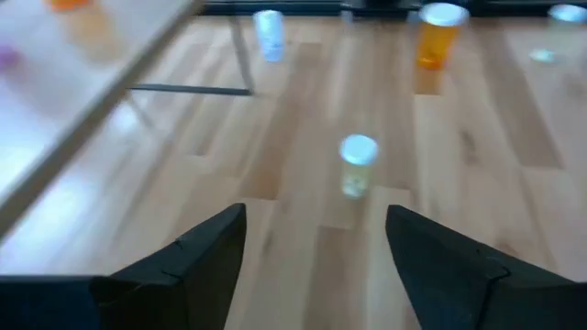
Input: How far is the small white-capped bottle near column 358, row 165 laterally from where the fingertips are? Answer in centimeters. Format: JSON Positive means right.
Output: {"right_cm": 3.9}
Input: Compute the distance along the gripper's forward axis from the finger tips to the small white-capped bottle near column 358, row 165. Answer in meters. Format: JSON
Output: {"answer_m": 0.128}
